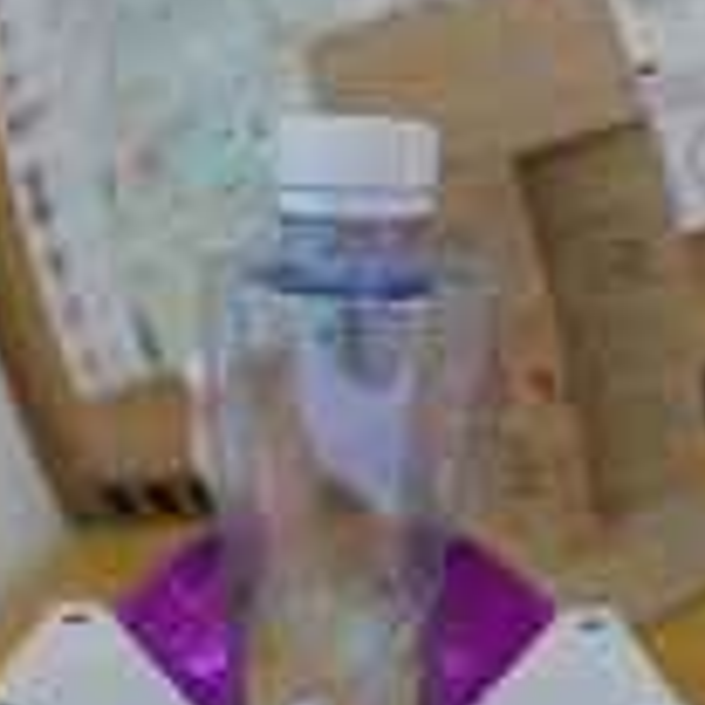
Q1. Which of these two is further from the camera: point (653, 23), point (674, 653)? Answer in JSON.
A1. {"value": "point (653, 23)"}

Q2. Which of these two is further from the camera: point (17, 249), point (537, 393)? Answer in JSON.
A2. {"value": "point (17, 249)"}

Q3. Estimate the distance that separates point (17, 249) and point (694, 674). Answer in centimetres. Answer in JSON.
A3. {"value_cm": 82.8}

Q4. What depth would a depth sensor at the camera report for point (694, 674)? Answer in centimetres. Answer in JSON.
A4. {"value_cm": 26.6}

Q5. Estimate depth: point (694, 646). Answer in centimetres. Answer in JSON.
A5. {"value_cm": 28.7}

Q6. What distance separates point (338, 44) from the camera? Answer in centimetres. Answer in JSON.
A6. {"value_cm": 33.4}

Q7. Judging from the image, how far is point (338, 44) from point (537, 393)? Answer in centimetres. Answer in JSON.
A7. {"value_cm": 25.3}

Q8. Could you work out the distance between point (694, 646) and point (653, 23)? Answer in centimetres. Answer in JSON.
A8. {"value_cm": 51.6}

